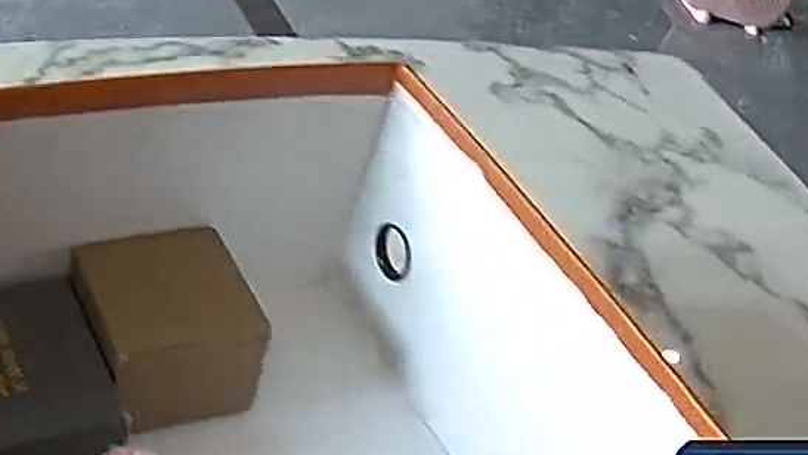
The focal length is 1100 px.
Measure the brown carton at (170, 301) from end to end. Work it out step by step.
Actual span ≈ 7.4 cm
Edge pixels: (142, 234), (218, 416)
Span in the image = √((218 − 142)² + (416 − 234)²) = 197 px
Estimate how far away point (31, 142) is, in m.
0.342
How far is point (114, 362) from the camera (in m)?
0.362
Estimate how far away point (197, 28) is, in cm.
142.0
